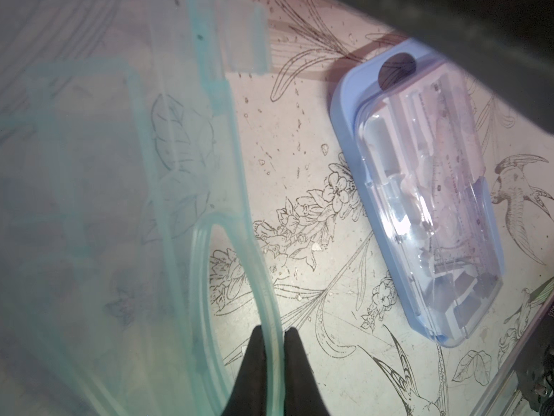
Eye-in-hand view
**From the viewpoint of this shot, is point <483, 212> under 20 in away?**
Yes.

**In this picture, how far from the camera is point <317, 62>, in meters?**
0.145 m.

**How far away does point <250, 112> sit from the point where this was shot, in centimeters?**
13.0 cm.

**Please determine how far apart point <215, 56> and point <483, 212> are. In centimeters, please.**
21.7 cm.

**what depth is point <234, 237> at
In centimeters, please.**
13.1 cm.

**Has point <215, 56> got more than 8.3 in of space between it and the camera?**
No.

